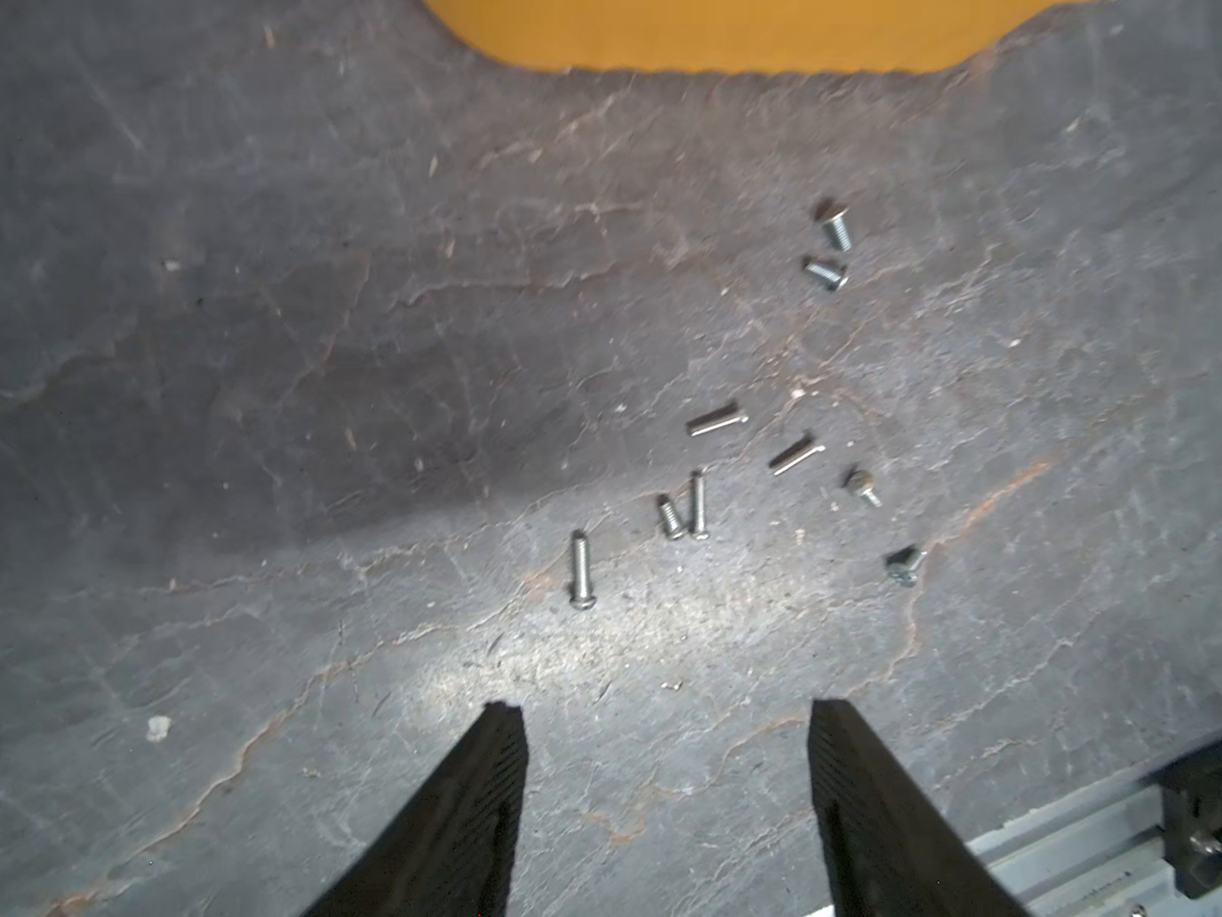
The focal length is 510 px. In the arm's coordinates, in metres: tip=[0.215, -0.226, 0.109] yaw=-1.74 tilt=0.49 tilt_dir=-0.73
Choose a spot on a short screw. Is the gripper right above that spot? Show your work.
Short screw: at (583, 600)
Going straight down, the gripper lands at: (589, 580)
Error right in the image ≈ -0.002 m
Error up in the image ≈ -0.005 m
Image right, in the arm's axes = (cos(yaw), sin(yaw)) = (cos(-1.74), sin(-1.74)) = (-0.168, -0.986)
Image up, in the arm's axes = (-sin(yaw), cos(yaw)) = (0.986, -0.168)
Move = error right × image right + error up × image up = -0.002 × (-0.168, -0.986) + (-0.005) × (0.986, -0.168) = (-0.005, 0.003) m
Goal = tip + move = (0.215, -0.226) + (-0.005, 0.003) = (0.210, -0.223) m
Distance to move = √((-0.005)² + 0.003²) = 0.006 m
Lined up (within 0.02 m)? 0.006 < 0.02, so yes
